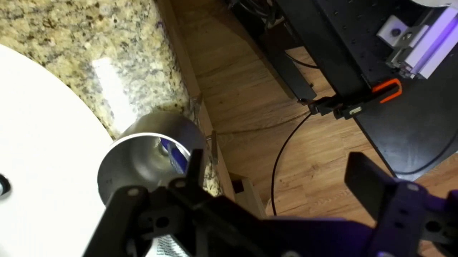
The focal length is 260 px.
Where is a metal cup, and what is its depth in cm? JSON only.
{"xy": [136, 164], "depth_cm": 27.2}
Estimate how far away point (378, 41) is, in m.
0.398
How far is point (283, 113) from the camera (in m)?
1.236
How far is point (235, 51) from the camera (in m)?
1.159
